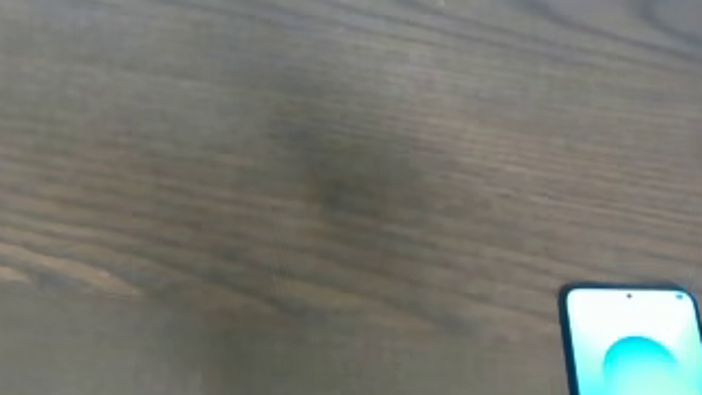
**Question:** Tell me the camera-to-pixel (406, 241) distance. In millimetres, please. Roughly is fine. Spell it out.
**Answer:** four hundred six millimetres

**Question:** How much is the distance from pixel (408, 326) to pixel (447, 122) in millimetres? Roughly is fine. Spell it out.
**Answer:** one hundred thirty-five millimetres

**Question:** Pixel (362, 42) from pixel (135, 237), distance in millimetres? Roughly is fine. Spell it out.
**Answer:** one hundred ninety-four millimetres

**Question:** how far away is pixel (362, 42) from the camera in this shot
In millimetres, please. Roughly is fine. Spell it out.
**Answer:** four hundred sixty-seven millimetres

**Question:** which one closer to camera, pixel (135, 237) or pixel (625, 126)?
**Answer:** pixel (135, 237)

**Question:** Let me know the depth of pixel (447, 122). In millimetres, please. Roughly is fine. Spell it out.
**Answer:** four hundred forty-seven millimetres

